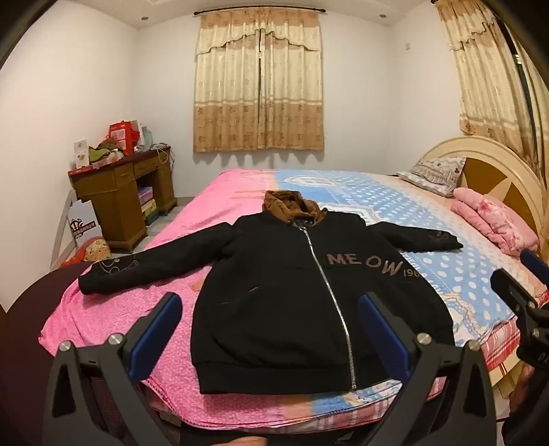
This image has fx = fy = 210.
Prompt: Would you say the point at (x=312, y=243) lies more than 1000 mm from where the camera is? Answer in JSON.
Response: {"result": false}

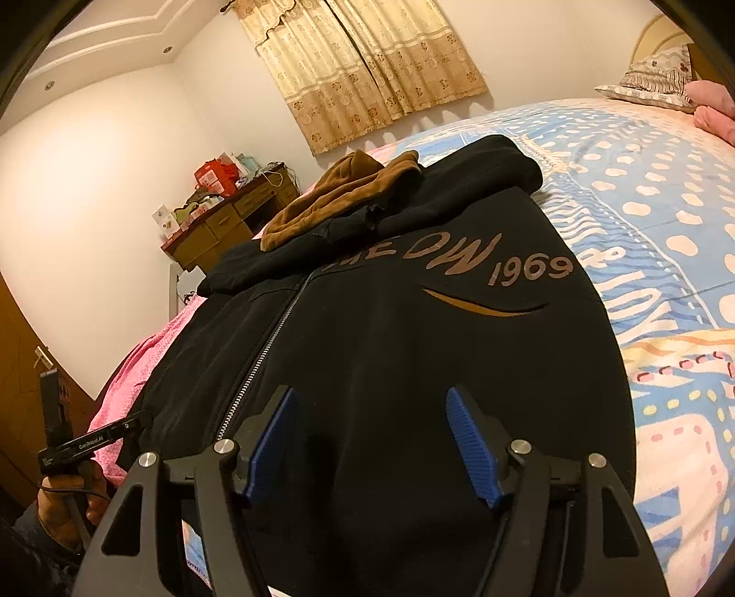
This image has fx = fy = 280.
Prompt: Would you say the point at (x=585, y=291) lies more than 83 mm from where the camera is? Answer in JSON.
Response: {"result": true}

